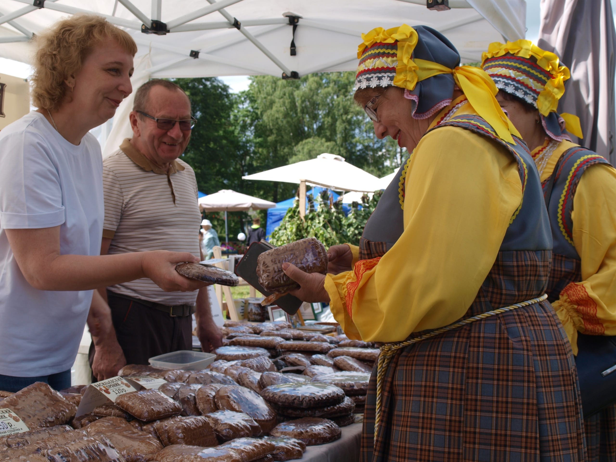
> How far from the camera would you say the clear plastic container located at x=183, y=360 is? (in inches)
around 74.9 in
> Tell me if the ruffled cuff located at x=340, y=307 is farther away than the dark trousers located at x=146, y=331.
nope
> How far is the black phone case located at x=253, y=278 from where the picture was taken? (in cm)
around 162.7 cm
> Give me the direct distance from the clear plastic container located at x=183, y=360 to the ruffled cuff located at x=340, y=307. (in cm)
around 72.9 cm
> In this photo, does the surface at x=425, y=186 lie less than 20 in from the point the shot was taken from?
nope
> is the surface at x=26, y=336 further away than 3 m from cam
nope
